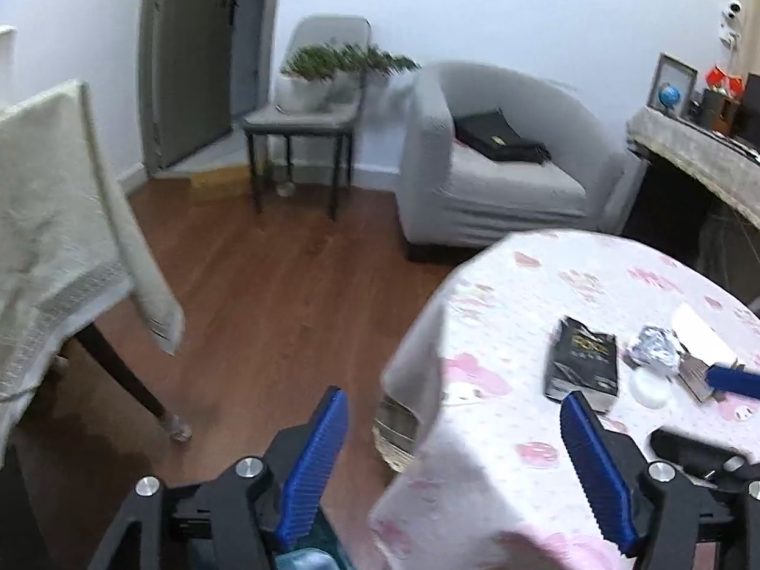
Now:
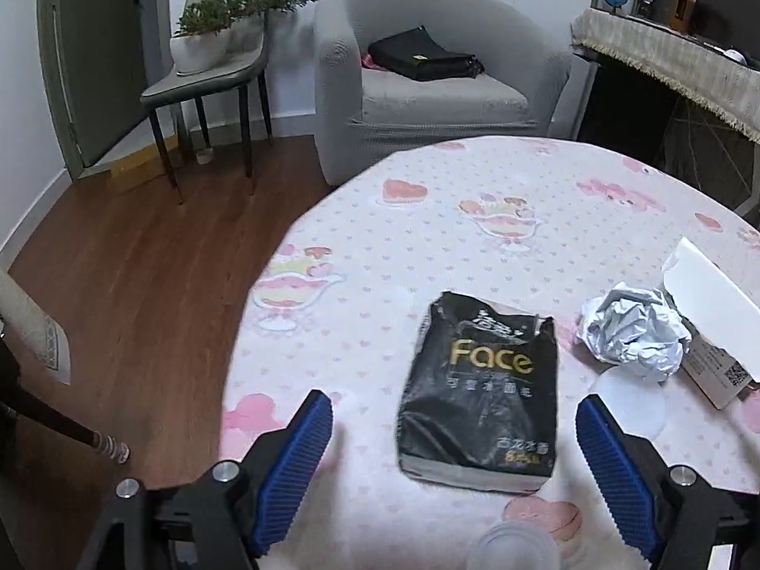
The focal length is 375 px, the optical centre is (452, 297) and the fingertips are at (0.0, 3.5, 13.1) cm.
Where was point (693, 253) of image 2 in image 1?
[687, 314]
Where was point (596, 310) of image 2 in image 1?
[636, 337]
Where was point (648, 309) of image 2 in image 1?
[663, 335]
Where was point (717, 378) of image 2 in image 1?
[699, 382]
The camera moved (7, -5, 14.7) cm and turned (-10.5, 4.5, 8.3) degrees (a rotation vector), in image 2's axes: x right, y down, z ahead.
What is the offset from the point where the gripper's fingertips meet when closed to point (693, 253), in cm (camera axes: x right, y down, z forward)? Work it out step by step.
Match in image 1: (687, 314)
Lens distortion: too large to triangulate
Depth by eye ~ 15.2 cm
Right of the camera ~ 11.6 cm
Down from the camera ~ -2.1 cm
From the fingertips = (right, down, depth) - fingertips = (11.6, -2.1, 15.2) - (0.0, 3.5, 13.1) = (11.6, -5.6, 2.1) cm
Would closing now pinch that exact spot? no
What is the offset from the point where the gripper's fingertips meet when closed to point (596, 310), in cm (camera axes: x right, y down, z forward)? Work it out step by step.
Match in image 1: (636, 337)
Lens distortion: noticeable, but triangulation still works here
With the camera's turn undone = (636, 337) rotated by (10.5, -4.5, -8.3) degrees = (600, 244)
Parallax in y = 244 - 310 = -66 px
Pixels from centre = 244 - 297 = -53 px
Depth = (focal length * move down - pixels from centre * move ahead) / parallax = (375 * (-5) - (-53) * 14.7) / (-66) = (-1875 - (-779.1)) / (-66) = -1095.9 / (-66) = 16.6 cm
Right of the camera ~ 6.8 cm
Down from the camera ~ 0.6 cm
From the fingertips = (right, down, depth) - fingertips = (6.8, 0.6, 16.6) - (0.0, 3.5, 13.1) = (6.8, -2.9, 3.5) cm
Would closing now pinch that exact spot? no
